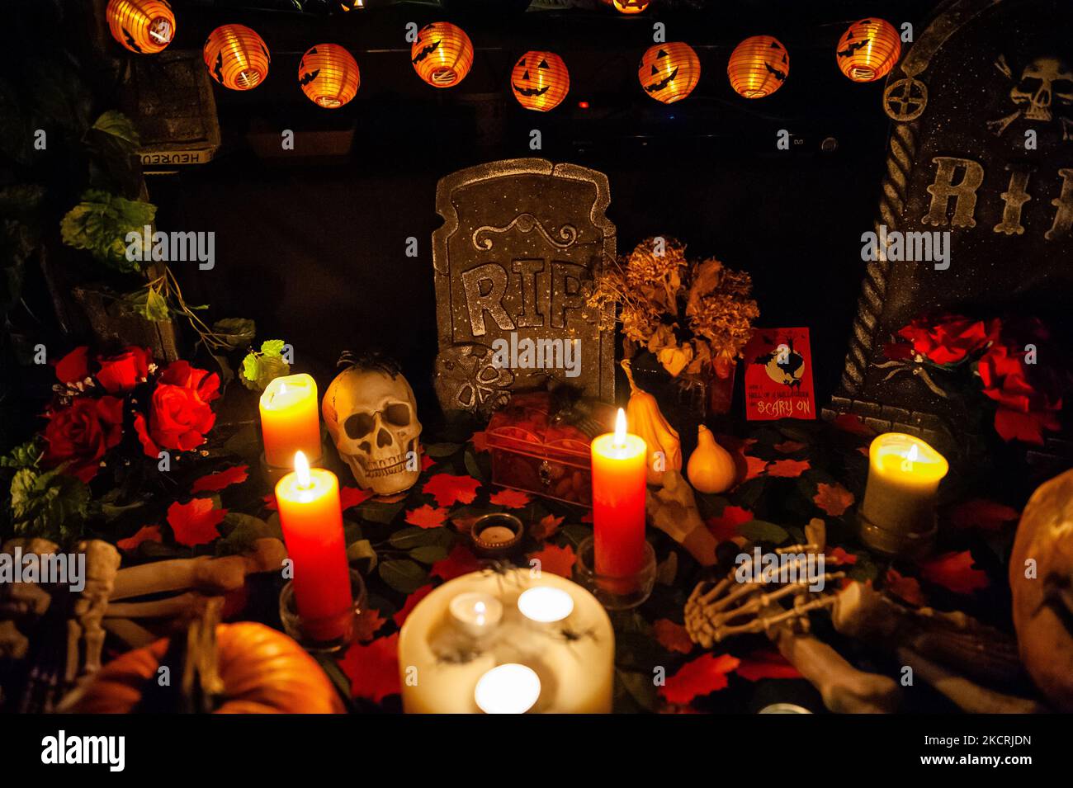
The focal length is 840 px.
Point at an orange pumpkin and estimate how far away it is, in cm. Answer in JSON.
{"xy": [233, 676], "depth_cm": 64.3}
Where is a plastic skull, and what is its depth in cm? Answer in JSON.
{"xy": [375, 427], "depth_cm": 87.3}
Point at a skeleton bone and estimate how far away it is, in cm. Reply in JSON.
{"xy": [927, 634], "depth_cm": 68.9}
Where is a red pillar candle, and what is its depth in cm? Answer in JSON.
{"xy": [317, 548], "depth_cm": 67.5}
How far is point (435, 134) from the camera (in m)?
1.095
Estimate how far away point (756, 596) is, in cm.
73.4
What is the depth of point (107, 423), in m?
0.843
